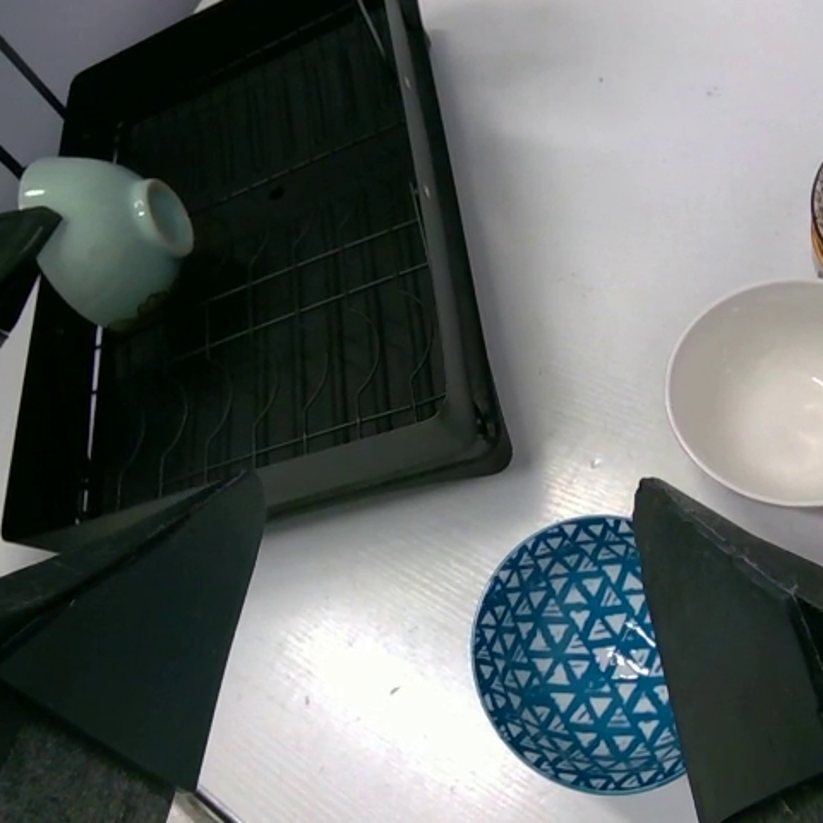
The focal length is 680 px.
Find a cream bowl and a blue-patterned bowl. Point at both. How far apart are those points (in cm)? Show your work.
Cream bowl: at (803, 390), depth ≈ 35.9 cm
Blue-patterned bowl: at (566, 660), depth ≈ 34.0 cm
Gap in the image plane ≈ 18.9 cm
Depth gap = 35.9 - 34.0 = 1.9 cm
Straight-line distance = √(gap in the image plane² + depth gap²) = √(18.9² + 1.9²) = 19.0 cm
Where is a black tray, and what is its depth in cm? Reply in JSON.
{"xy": [311, 355], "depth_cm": 46.5}
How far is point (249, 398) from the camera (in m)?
0.469
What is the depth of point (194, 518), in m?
0.115
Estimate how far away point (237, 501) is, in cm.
13.4
